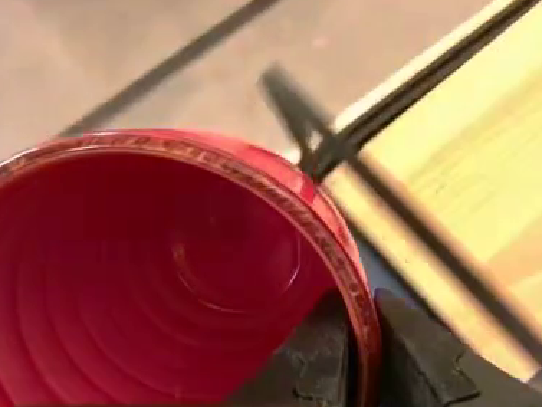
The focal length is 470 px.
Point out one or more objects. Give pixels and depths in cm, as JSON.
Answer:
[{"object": "red mug", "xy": [127, 295], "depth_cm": 13.5}]

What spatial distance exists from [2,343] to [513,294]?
283 millimetres

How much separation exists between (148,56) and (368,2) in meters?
0.83

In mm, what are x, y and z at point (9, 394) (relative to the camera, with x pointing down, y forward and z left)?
(45, 114, 62)

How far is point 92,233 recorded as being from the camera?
12.8 cm

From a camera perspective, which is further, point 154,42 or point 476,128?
point 154,42

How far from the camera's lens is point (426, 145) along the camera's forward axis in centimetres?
34.4

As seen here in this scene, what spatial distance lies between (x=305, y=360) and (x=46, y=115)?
79.17 inches

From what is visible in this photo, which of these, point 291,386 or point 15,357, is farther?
point 15,357

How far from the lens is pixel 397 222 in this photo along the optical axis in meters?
0.33

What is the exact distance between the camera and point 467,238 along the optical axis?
1.019 feet

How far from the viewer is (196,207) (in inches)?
5.37

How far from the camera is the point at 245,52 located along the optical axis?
163.8cm

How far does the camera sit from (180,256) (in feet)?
0.46

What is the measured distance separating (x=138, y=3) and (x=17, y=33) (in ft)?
1.85

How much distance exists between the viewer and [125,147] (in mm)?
86

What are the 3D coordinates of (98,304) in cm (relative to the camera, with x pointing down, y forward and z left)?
(2.8, 13.1, 4.7)

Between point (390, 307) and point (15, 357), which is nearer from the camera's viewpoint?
point (390, 307)
